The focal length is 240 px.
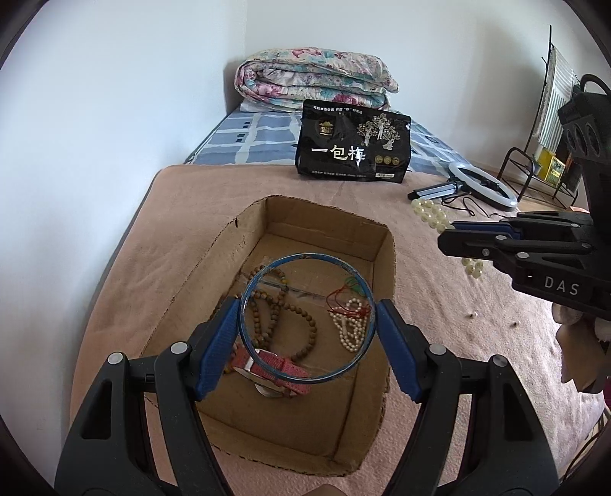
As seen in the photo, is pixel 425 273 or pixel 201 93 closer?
pixel 425 273

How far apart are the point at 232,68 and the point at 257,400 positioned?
1.238 meters

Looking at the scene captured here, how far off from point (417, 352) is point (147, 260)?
327 mm

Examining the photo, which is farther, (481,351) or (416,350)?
(481,351)

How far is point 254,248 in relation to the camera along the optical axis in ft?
0.982

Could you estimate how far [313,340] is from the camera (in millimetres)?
215

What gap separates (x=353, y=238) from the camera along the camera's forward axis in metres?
0.292

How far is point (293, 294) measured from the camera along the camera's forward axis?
25.5 centimetres

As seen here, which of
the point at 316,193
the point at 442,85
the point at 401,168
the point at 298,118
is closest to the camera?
the point at 316,193

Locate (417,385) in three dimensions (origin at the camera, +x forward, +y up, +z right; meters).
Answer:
(0.059, -0.047, 0.036)

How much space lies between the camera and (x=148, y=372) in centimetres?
6.0

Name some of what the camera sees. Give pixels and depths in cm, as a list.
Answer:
- cardboard box (382, 244): 27.9 cm

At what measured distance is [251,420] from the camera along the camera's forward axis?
154 millimetres

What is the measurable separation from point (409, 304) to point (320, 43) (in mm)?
1512

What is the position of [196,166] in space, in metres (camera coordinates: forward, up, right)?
(0.446, 0.159, -0.233)

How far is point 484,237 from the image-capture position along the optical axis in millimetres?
116

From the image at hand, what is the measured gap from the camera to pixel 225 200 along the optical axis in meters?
0.380

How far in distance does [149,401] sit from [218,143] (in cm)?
66.6
